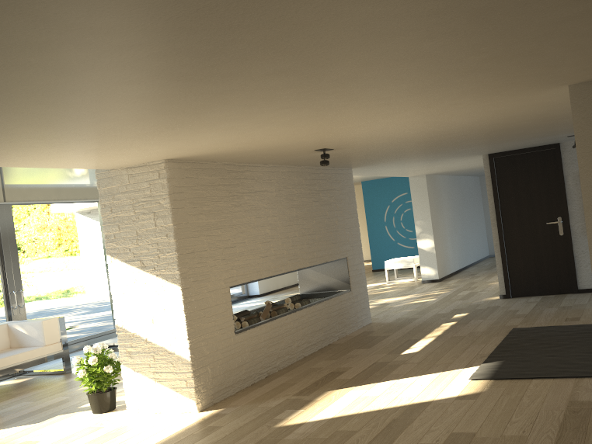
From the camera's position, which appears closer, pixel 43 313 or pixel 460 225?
pixel 43 313

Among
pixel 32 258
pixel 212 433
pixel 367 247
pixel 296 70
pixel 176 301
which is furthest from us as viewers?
pixel 367 247

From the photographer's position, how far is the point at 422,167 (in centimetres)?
1011

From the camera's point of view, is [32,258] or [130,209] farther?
[32,258]

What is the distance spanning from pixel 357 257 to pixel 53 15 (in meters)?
6.81

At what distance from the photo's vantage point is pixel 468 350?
617 cm

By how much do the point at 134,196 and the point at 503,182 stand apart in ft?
17.7

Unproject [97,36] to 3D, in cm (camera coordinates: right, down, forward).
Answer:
(-59, -55, 209)

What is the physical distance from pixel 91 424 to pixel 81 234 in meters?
5.10

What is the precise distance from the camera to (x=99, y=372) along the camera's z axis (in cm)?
570

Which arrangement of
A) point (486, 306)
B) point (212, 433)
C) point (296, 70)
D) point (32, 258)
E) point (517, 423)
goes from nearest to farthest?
point (296, 70), point (517, 423), point (212, 433), point (486, 306), point (32, 258)

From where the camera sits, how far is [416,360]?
6.05 m

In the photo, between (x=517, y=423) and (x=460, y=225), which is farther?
(x=460, y=225)

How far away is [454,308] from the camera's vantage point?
8836 millimetres

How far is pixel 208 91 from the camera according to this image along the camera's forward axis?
3.05 m

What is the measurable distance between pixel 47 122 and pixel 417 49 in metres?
1.77

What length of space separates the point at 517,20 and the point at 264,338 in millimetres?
4350

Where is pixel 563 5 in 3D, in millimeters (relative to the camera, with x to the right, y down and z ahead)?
(924, -747, 2338)

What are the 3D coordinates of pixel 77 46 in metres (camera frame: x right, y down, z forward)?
(-0.68, -0.54, 2.18)

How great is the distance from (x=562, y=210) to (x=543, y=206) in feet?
0.82

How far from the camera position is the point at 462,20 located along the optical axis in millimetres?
2380

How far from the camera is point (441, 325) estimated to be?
768cm

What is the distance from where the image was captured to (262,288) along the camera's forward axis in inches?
554
